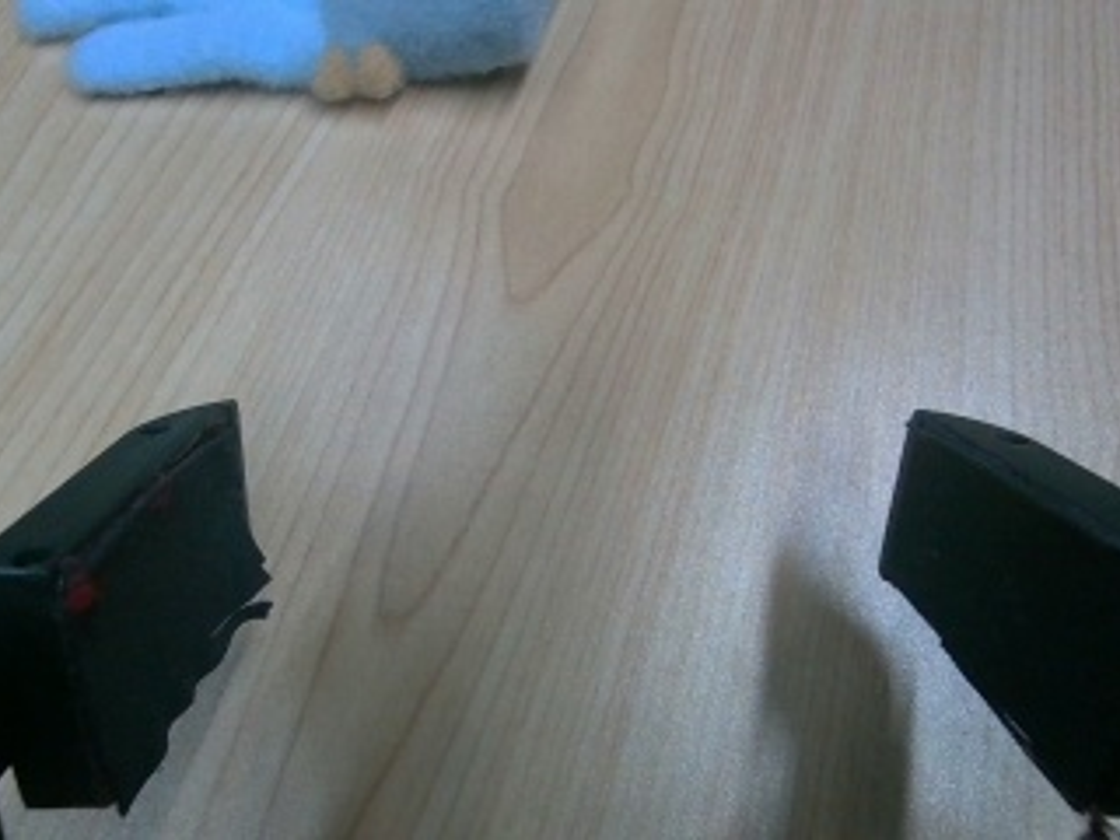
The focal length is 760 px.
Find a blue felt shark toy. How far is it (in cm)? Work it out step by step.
Position in the image: (334, 47)
Edge pixels: (71, 50), (533, 50)
Size in the image = 533 − 71 = 462 px
Real size ≈ 10.1 cm
Distance from the camera = focal length × real size / size in the image = 760 × 10.1 / 462 = 16.6 cm
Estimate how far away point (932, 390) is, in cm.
12.1
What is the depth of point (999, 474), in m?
0.074
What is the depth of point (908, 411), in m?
0.120
